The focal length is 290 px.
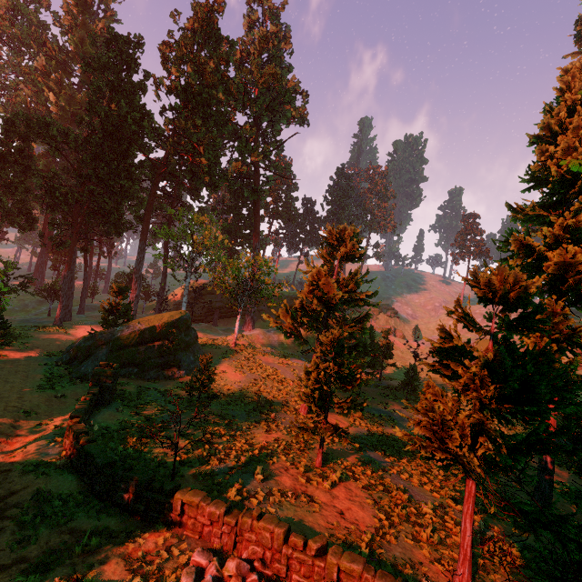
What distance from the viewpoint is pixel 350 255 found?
2020cm

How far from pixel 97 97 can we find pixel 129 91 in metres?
4.68

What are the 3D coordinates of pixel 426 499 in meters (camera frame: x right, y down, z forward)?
(5.60, 8.60, 11.99)

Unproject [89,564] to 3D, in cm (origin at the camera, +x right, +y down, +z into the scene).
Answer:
(-465, 631, 672)

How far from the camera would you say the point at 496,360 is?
7234 mm

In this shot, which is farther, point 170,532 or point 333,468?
point 333,468

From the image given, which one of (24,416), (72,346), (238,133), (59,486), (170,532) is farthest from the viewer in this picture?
(238,133)

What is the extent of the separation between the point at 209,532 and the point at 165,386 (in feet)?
47.3

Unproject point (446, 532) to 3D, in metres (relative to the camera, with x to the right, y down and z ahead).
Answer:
(5.33, 8.30, 10.01)

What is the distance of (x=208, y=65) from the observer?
34.4 metres

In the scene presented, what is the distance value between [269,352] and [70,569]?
30354 millimetres

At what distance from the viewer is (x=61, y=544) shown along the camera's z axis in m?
7.49

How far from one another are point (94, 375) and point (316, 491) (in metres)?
13.0

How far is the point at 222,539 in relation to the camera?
7.72m

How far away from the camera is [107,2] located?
2437 inches

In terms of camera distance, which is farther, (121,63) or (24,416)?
(121,63)

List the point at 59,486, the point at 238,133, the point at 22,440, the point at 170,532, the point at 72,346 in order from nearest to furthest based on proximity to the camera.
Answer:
the point at 170,532 → the point at 59,486 → the point at 22,440 → the point at 72,346 → the point at 238,133

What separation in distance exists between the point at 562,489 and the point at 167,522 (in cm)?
2170

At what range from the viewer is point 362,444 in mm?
17391

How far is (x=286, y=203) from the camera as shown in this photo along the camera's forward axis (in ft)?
207

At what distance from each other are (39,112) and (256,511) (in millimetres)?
80814

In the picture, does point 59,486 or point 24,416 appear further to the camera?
point 24,416

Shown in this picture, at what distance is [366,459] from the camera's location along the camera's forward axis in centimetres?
1484
